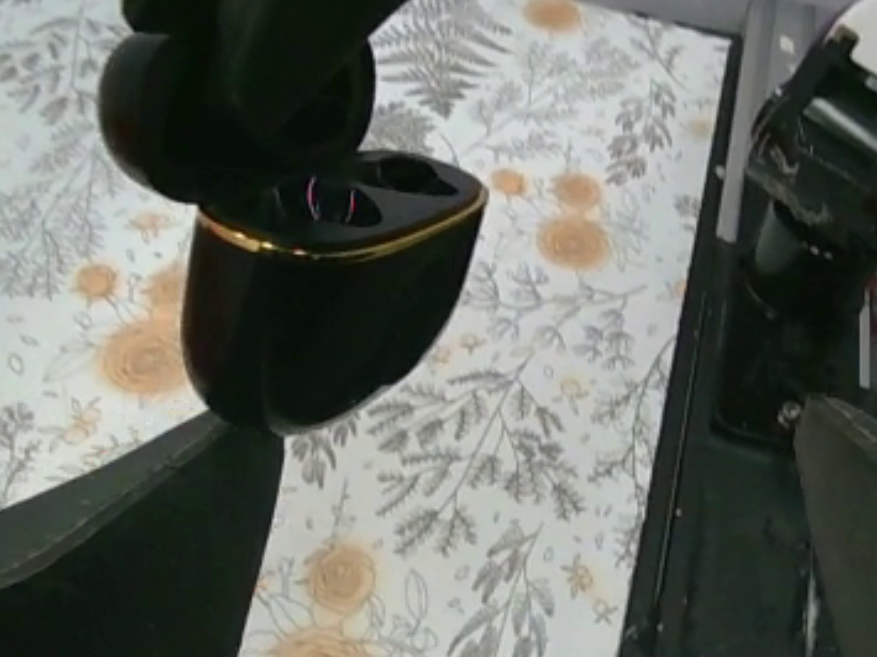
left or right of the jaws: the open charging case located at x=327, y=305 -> left
